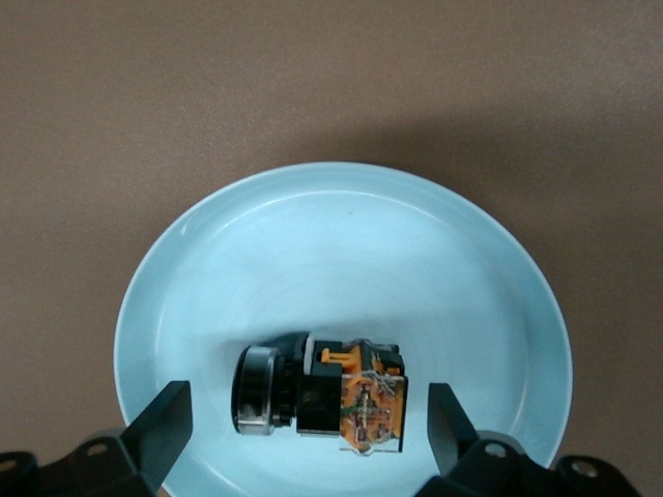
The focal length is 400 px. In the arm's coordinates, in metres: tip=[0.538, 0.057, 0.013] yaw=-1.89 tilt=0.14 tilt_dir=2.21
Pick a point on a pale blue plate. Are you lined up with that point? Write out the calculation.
Pale blue plate: pixel (342, 238)
Where the gripper would land: (309, 404)
Offset right in the image ≈ 0.013 m
Offset up in the image ≈ 0.065 m
Image right, in the arm's axes = (cos(yaw), sin(yaw)) = (cos(-1.89), sin(-1.89)) = (-0.314, -0.949)
Image up, in the arm's axes = (-sin(yaw), cos(yaw)) = (0.949, -0.314)
Move = offset right * image right + offset up * image up = 0.013 * (-0.314, -0.949) + 0.065 * (0.949, -0.314) = (0.058, -0.033) m
Goal = tip + move = (0.538, 0.057) + (0.058, -0.033) = (0.596, 0.024) m
Length of the move = sqrt(0.058^2 + (-0.033)^2) = 0.067 m
Lined up (within 0.02 m)? 0.067 >= 0.02, so no
